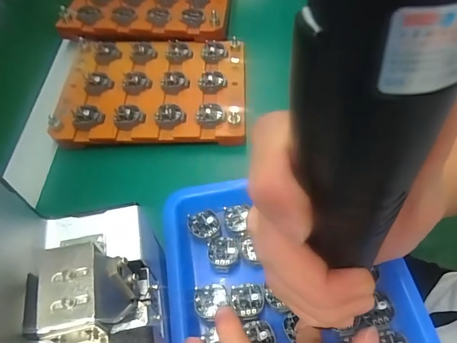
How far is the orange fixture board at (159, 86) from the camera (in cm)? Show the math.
Edges: (58, 98), (245, 96)
Actual size ≈ 19.8 cm
Size in pixels = √((245 − 58)² + (98 − 96)²) = 187 px
Focal length ≈ 350 px
Distance from the camera = focal length × actual size / size in pixels = 350 × 19.8 / 187 = 37.1 cm
